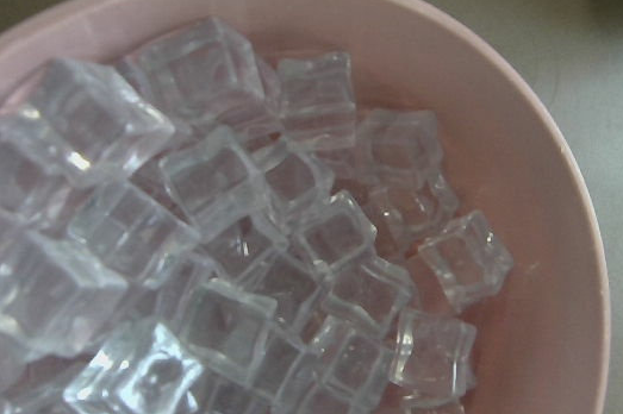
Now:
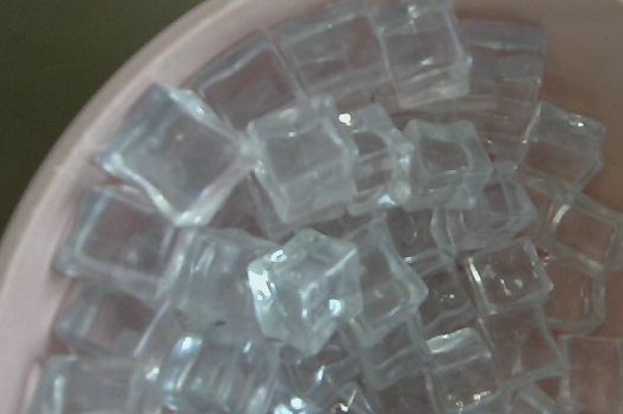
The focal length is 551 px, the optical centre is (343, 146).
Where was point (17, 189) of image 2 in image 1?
out of view
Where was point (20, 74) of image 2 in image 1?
out of view
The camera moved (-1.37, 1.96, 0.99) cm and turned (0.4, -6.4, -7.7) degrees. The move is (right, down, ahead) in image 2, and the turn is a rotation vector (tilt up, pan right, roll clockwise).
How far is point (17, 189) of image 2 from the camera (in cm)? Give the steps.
In image 1: out of view, so can't triangulate
Depth ≈ 17.9 cm
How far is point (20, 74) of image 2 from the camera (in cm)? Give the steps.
In image 1: out of view, so can't triangulate
Depth ≈ 17.7 cm
